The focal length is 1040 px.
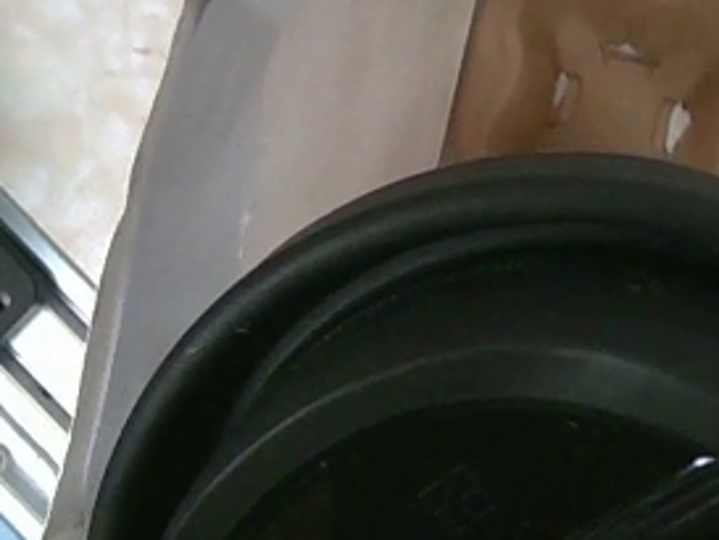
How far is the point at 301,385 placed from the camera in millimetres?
80

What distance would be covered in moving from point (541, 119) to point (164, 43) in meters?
0.15

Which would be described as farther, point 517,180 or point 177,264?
point 177,264

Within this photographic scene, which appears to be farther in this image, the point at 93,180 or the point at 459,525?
the point at 93,180

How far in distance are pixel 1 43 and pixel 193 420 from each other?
361 mm

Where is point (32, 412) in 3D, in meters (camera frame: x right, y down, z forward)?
(-0.123, 0.054, 0.426)

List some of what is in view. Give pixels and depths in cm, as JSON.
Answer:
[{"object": "brown cup carrier", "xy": [622, 69], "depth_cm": 36.0}, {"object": "takeout coffee", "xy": [570, 507], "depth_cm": 7.9}]

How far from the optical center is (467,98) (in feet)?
1.11

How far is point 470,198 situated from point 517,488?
0.02 metres

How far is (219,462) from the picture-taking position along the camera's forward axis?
0.265ft

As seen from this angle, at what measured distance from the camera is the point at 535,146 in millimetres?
364

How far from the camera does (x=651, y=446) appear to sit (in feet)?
0.25

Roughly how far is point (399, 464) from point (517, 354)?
1.5cm

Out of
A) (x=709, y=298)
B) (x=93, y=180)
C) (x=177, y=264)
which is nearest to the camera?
(x=709, y=298)

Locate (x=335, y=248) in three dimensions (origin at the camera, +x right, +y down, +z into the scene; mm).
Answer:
(-2, -2, 90)

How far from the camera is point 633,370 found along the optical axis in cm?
7.0

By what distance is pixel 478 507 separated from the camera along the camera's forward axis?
81mm

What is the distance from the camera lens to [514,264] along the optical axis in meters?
0.09
